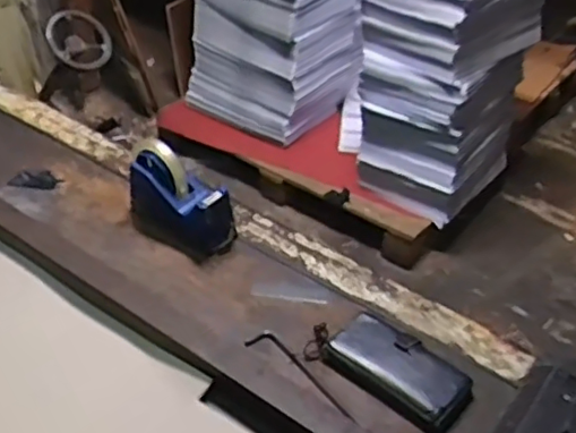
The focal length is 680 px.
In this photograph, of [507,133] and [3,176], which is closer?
[3,176]

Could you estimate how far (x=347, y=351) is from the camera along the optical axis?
0.778 m

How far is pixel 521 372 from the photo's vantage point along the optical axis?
77.8 centimetres

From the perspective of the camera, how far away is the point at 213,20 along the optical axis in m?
2.370

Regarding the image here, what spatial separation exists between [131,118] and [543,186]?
168.7 centimetres

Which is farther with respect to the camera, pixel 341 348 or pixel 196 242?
pixel 196 242

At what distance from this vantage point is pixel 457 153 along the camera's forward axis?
1.990 m

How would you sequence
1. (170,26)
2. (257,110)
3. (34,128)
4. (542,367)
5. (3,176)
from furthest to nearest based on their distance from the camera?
(170,26) → (257,110) → (34,128) → (3,176) → (542,367)

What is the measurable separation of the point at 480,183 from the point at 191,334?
1793 mm

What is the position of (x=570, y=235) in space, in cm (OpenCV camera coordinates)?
(99.3, 6.6, 238.1)

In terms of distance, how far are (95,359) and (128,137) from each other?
80.70 inches

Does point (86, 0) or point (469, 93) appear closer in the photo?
point (469, 93)

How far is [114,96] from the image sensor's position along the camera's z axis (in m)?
2.865

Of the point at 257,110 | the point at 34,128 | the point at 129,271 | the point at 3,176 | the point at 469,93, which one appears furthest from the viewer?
the point at 257,110

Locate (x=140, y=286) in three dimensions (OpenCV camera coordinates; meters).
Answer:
(-0.180, 0.085, 0.837)

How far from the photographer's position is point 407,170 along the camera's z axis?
2.114m

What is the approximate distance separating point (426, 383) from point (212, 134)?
197.7 cm

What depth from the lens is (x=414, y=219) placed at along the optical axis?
2.111 m

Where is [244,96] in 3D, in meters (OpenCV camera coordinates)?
(-0.153, -0.426, 2.431)

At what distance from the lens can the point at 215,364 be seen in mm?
733

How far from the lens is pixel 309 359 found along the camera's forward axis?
0.782 m

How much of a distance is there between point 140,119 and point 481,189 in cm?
140.2

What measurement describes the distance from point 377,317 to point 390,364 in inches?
3.41
